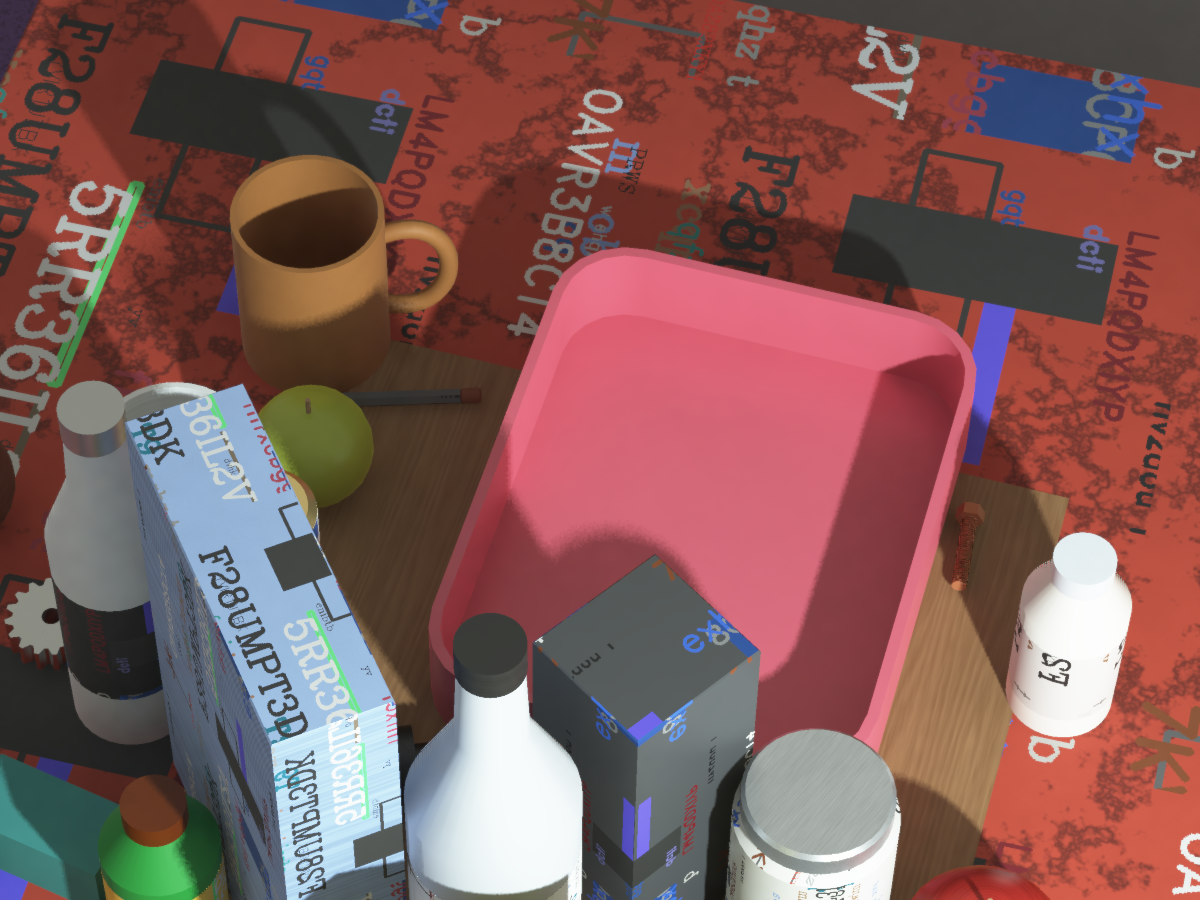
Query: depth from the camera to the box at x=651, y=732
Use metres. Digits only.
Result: 1.64
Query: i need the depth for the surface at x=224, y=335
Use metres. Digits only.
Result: 2.02
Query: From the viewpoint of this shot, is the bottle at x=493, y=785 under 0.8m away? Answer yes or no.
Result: no
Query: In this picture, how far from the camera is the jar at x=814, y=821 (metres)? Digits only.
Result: 1.70
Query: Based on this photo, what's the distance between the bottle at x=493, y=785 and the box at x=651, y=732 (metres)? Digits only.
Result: 0.08
